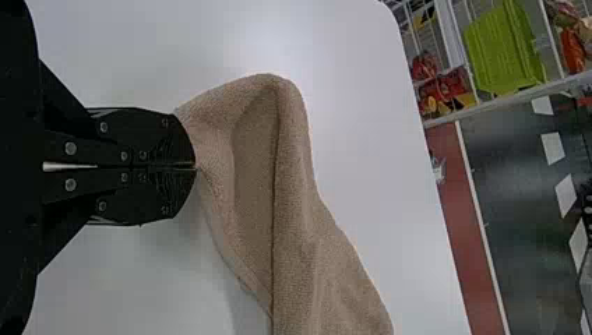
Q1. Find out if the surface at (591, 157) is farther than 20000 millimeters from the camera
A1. no

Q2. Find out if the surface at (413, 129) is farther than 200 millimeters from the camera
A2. yes

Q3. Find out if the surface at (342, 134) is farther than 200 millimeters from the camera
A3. yes

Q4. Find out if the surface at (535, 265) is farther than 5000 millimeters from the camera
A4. no

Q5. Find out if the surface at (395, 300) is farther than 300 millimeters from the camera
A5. yes

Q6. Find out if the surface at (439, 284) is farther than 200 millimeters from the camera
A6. yes

